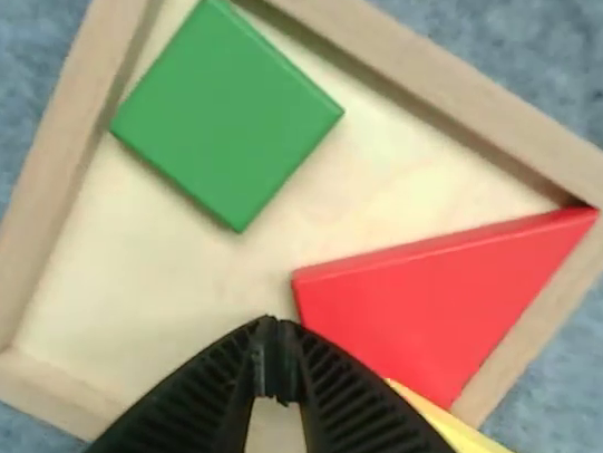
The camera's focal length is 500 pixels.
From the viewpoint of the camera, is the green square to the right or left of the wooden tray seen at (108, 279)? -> right
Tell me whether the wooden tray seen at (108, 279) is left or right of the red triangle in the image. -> left
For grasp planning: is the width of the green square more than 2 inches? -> no
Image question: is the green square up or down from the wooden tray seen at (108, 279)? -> up
